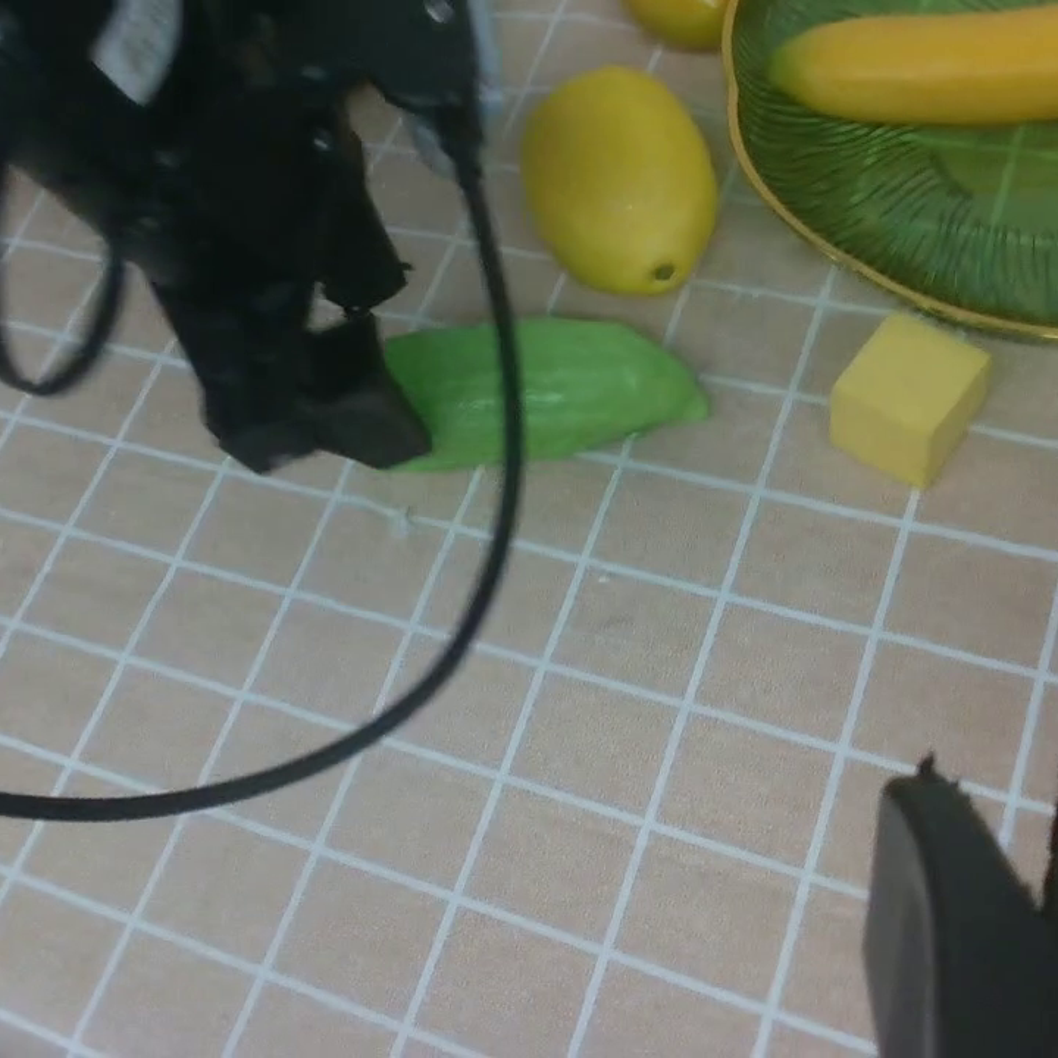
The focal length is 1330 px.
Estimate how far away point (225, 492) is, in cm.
48.8
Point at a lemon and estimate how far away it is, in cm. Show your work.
Position in the image: (619, 178)
Endpoints: (583, 72), (657, 295)
Size in pixels = sqrt((657 - 583)^2 + (295 - 72)^2) = 235 px
Physical size ≈ 8.2 cm
Depth = focal length * physical size / size in pixels = 1330 * 8.2 / 235 = 46.4 cm
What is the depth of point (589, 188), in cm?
45.4
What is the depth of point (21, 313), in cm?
54.9
